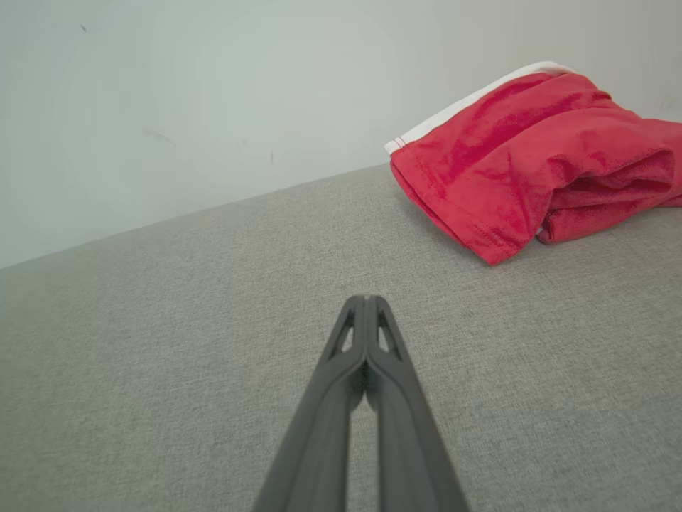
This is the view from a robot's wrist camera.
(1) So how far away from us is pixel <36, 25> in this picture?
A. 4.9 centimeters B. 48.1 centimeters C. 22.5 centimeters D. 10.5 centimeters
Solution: B
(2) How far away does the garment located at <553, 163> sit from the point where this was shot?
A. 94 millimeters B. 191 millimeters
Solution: B
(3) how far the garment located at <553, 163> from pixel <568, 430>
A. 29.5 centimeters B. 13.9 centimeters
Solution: B
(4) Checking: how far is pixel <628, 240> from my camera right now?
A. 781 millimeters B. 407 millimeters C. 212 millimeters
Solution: C
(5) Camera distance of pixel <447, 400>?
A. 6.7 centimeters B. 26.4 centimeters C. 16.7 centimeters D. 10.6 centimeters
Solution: C
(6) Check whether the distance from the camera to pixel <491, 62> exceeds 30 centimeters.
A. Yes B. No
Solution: A
